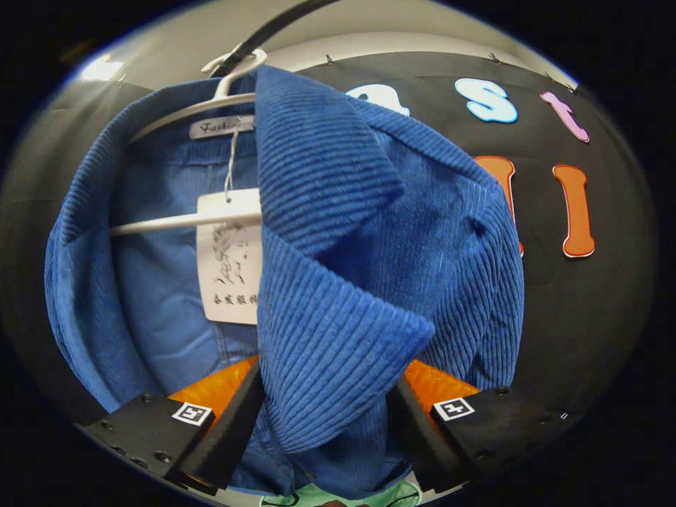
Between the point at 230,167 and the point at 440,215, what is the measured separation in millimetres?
137

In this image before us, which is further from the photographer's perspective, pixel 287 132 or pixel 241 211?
pixel 241 211

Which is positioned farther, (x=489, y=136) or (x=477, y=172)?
(x=489, y=136)

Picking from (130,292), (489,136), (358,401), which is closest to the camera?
(358,401)

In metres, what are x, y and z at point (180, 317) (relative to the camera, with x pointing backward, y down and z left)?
(-0.126, 0.053, 0.113)

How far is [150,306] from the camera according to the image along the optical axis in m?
0.117

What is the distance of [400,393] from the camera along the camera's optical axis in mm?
85

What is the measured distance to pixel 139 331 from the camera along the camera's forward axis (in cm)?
10.8

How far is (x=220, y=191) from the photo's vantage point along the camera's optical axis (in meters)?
0.126

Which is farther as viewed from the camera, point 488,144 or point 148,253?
point 488,144

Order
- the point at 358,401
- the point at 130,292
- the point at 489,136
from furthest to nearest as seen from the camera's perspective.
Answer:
the point at 489,136
the point at 130,292
the point at 358,401

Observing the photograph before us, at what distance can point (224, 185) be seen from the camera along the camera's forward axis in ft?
0.406

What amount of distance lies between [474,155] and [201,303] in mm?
674

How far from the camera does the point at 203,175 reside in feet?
0.406

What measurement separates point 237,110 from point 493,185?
188mm

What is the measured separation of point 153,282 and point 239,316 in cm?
7.2

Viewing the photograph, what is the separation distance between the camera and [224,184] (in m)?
0.126

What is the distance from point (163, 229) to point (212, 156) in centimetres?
6.6

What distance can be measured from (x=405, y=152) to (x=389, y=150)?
0.010m

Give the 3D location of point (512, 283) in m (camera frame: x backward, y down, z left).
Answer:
(-0.110, 0.020, -0.113)

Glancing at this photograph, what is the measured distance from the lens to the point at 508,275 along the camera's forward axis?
0.367ft

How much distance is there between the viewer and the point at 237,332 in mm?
136

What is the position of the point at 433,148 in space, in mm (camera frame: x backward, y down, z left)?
(-117, -74, -61)
